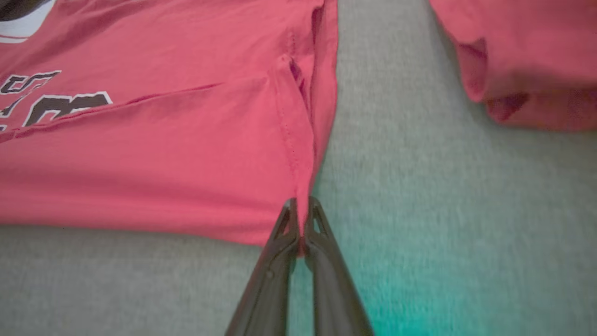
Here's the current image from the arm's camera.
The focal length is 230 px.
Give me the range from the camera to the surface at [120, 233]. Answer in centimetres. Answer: 11.9 centimetres
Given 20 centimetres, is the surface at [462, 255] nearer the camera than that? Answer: Yes
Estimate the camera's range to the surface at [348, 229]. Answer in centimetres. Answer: 10.5 centimetres
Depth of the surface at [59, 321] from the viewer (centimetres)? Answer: 11.0 centimetres
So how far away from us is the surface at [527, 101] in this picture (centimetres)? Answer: 10.0 centimetres
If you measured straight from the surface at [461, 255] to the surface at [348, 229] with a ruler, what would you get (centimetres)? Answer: 4.8 centimetres
